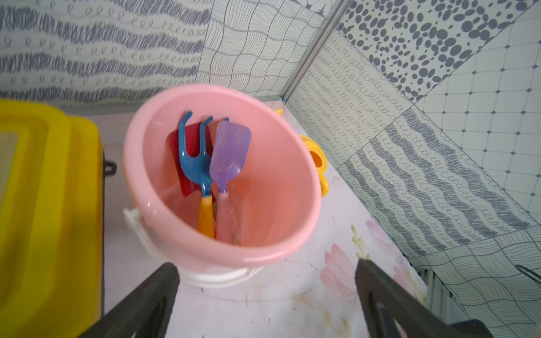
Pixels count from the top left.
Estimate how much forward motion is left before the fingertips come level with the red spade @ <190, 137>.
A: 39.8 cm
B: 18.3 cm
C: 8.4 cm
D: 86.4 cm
B
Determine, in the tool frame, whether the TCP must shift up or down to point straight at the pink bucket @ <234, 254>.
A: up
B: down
B
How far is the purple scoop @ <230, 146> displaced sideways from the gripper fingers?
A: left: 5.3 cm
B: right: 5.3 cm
A
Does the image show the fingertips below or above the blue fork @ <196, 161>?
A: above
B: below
B
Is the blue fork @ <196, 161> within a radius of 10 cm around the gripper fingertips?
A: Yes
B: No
B
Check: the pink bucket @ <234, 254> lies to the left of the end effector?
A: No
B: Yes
B
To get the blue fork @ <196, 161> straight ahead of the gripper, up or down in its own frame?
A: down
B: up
A
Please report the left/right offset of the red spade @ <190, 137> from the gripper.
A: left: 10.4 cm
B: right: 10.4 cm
A
